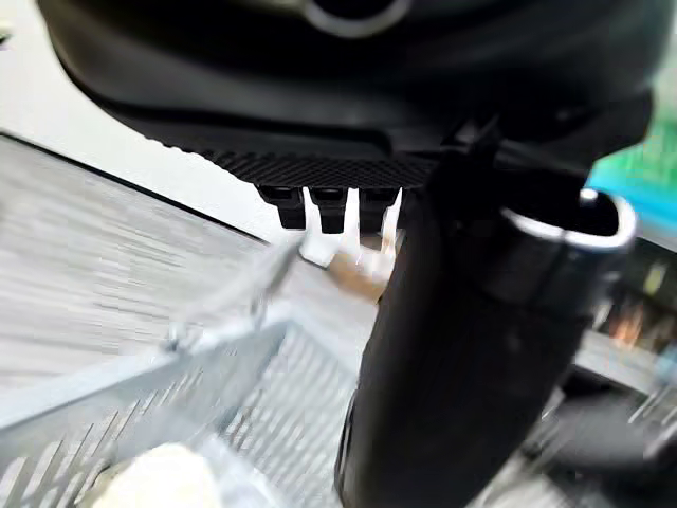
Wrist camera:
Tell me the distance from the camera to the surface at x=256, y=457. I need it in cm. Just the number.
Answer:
38.6
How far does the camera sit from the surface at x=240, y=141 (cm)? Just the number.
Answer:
6.2
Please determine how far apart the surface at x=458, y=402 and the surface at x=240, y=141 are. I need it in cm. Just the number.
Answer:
6.5
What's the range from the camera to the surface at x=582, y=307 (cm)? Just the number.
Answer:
4.9
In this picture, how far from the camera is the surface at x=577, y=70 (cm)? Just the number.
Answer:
4.4
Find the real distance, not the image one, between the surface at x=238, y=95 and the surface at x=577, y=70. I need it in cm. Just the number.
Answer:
4.9
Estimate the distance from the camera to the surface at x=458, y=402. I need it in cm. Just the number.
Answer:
6.0
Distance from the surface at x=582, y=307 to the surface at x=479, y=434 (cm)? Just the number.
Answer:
3.2
